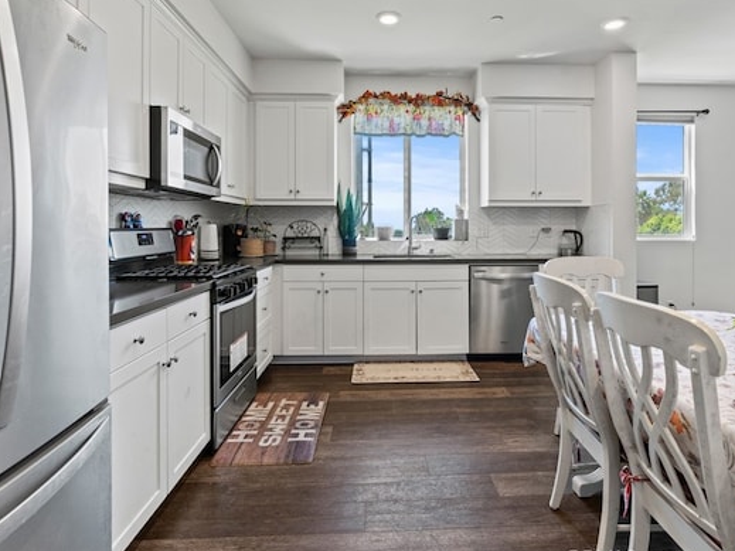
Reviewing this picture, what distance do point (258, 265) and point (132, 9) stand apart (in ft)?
5.64

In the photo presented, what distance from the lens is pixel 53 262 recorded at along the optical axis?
3.41 feet

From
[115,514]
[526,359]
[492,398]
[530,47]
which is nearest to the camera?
[115,514]

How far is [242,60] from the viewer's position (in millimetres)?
3827

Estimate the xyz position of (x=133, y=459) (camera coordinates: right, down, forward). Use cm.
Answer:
(-78, 62, 164)

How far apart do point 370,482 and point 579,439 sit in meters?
0.92

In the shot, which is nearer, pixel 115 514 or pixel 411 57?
pixel 115 514

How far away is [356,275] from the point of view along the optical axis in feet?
13.0

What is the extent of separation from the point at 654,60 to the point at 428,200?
90.6 inches

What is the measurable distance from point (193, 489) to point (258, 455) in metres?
0.36

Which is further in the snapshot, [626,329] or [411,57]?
[411,57]

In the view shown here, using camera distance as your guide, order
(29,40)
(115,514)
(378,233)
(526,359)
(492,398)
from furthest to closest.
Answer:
(378,233), (492,398), (526,359), (115,514), (29,40)

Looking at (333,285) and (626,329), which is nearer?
(626,329)

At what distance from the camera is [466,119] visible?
457 cm

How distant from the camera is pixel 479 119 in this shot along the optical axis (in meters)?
4.52

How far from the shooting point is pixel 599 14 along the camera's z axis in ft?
10.4

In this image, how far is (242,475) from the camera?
221 cm

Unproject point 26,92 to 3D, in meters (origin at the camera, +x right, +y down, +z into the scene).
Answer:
(-0.67, -0.36, 0.96)

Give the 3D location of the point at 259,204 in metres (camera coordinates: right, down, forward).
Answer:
(-0.97, -0.65, 4.35)

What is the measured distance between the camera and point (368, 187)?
4.70 m

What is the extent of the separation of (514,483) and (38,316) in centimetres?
188

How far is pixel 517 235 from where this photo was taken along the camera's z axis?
4586mm

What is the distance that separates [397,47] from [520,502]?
11.2 feet
